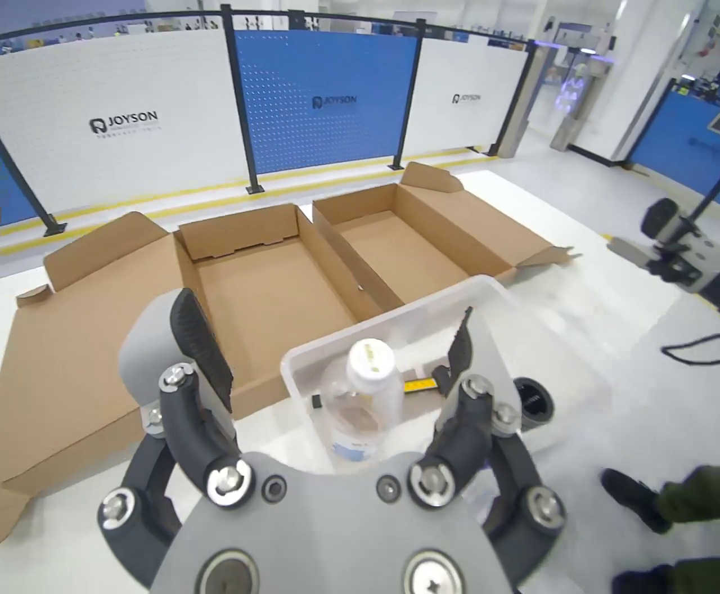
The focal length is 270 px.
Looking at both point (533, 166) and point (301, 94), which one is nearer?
point (301, 94)

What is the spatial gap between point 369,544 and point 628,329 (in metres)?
0.642

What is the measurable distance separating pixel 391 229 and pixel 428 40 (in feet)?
8.759

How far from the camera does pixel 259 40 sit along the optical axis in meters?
1.651

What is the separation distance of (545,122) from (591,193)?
173.3 centimetres

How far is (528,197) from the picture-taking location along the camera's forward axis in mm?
751

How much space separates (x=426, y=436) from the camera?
0.313m

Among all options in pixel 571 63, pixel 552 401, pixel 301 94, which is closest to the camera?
pixel 552 401

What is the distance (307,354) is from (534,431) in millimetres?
271

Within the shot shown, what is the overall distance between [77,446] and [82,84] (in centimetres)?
225.0

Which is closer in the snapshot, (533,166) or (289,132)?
(289,132)

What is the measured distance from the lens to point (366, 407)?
0.185 meters

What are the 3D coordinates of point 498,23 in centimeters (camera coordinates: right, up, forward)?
(187.4, 328.2, 288.7)

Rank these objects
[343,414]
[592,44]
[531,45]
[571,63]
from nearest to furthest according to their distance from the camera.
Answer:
[343,414] < [531,45] < [592,44] < [571,63]

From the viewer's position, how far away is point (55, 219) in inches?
74.88

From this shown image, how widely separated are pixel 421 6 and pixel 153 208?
8.802 ft

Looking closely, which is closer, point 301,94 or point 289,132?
point 301,94

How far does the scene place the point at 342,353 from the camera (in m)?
0.307

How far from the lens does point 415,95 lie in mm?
2465

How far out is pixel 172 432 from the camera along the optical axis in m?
0.072

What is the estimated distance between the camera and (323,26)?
1758 mm

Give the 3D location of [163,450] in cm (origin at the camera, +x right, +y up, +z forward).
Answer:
(-5.5, -4.7, 8.1)

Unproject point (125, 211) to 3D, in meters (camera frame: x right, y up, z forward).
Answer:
(-1.684, 0.691, 2.021)
